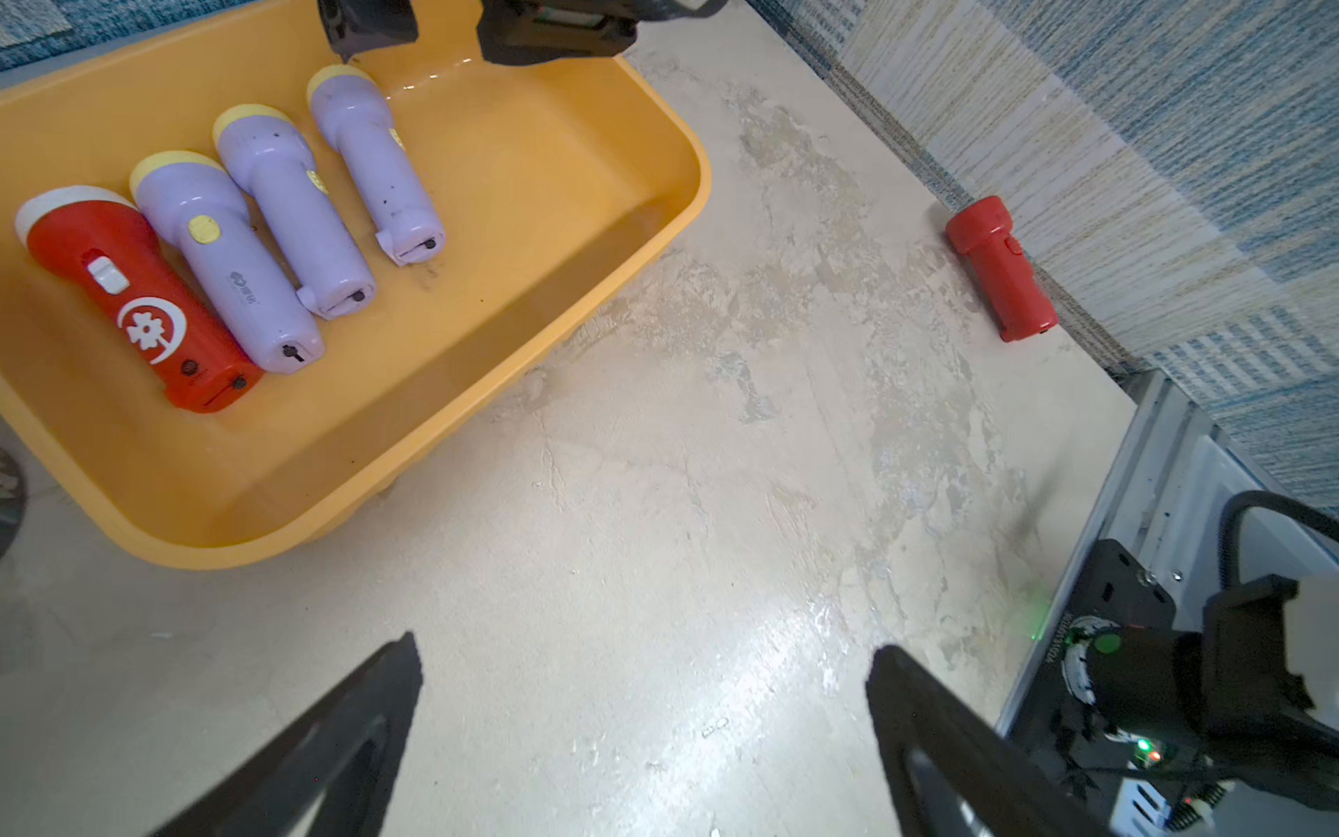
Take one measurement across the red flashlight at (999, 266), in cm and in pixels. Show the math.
True size ≈ 11.7 cm
Endpoints: (968, 207), (1036, 334)
Size in pixels = √((1036 - 968)² + (334 - 207)²) = 144 px
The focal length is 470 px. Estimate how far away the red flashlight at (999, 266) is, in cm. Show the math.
Distance from the camera = focal length · true size / size in pixels = 470 · 11.7 / 144 = 38.2 cm
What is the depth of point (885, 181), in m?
0.448
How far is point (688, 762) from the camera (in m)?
0.259
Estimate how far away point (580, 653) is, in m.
0.263
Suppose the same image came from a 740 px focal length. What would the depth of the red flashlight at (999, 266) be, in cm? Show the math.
Distance from the camera = focal length · true size / size in pixels = 740 · 11.7 / 144 = 60.1 cm
